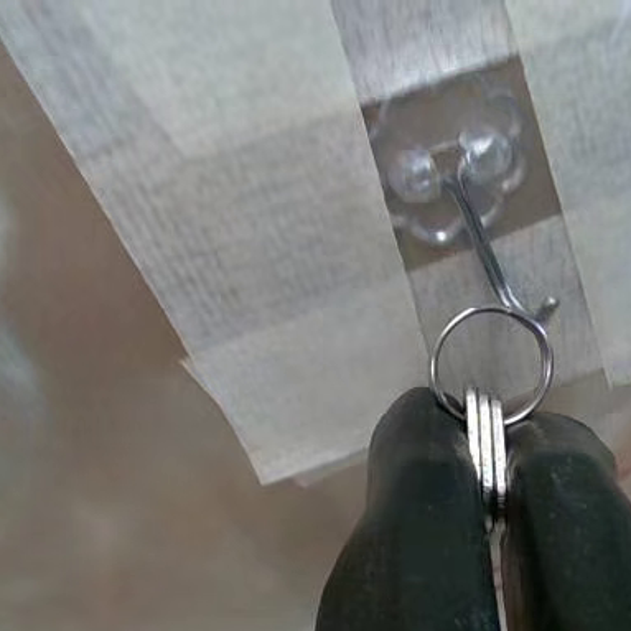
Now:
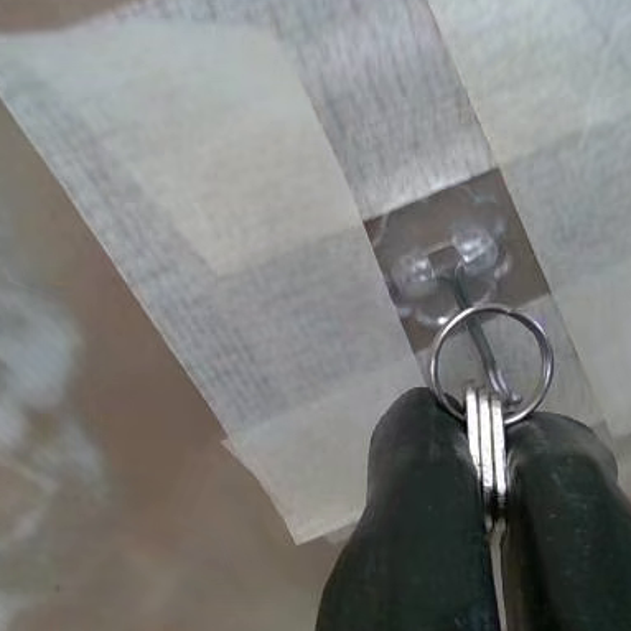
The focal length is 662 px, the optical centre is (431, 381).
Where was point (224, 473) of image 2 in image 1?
[182, 399]
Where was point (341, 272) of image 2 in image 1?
[330, 167]
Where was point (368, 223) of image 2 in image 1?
[365, 108]
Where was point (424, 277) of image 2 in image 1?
[426, 182]
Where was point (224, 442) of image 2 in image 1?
[184, 362]
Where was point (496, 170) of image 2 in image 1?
[516, 57]
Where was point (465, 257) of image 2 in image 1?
[472, 161]
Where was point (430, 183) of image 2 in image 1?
[441, 66]
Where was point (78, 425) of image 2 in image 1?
[9, 331]
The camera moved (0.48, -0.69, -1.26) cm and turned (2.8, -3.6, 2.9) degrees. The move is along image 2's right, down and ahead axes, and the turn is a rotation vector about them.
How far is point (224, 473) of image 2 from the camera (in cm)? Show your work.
In image 1: (182, 399)
Lens distortion: small
With the camera's turn undone = (182, 399) rotated by (-2.8, 3.6, -2.9) degrees = (230, 442)
Parallax in y = 442 - 473 = -31 px
Pixels from centre = 442 - 381 = 61 px
Depth = (focal length · move down - pixels from centre · move ahead) / parallax = (662 · (-0.69) - 61 · (-1.26)) / (-31) = (-456.78 - (-76.86)) / (-31) = -379.92 / (-31) = 12.3 cm
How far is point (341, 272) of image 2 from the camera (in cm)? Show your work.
In image 1: (330, 167)
Lens distortion: small
With the camera's turn undone = (330, 167) rotated by (-2.8, 3.6, -2.9) degrees = (364, 208)
Parallax in y = 208 - 272 = -64 px
Pixels from centre = 208 - 381 = -173 px
Depth = (focal length · move down - pixels from centre · move ahead) / parallax = (662 · (-0.69) - (-173) · (-1.26)) / (-64) = (-456.78 - 217.98) / (-64) = -674.76 / (-64) = 10.5 cm
